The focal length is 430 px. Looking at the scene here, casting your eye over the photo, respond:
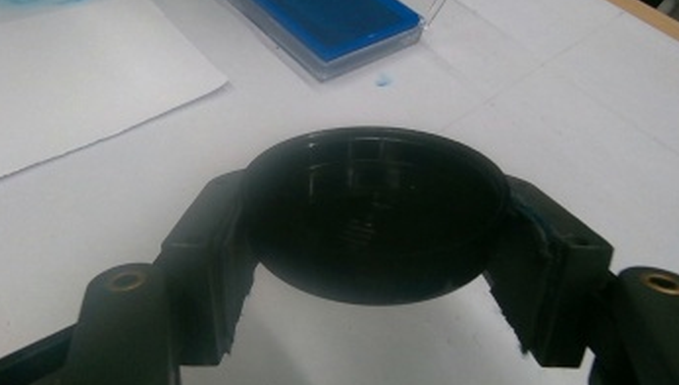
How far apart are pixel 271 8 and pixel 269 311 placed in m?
0.18

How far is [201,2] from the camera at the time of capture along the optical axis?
0.871 ft

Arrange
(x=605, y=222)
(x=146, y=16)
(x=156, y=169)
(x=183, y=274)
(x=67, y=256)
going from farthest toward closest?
(x=146, y=16)
(x=605, y=222)
(x=156, y=169)
(x=67, y=256)
(x=183, y=274)

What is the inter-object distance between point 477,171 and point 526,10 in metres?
0.30

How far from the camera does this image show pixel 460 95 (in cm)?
25.8

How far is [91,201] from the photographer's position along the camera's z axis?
170 mm

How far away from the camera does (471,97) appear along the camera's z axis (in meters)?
0.26

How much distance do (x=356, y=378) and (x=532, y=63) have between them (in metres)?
0.25

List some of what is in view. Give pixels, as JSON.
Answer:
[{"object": "round black cap", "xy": [377, 215]}]

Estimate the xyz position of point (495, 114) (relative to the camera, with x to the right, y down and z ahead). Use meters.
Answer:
(0.092, -0.046, 0.253)

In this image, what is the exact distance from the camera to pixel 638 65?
1.049 ft

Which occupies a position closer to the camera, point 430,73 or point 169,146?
point 169,146

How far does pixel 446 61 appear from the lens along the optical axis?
0.909ft

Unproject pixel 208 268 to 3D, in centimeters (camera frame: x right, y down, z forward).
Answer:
(-2.1, 1.2, 6.9)

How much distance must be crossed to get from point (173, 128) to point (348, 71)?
105mm

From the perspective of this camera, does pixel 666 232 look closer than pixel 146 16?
Yes

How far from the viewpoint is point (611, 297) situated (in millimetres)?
70

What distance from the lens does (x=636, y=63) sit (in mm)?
322
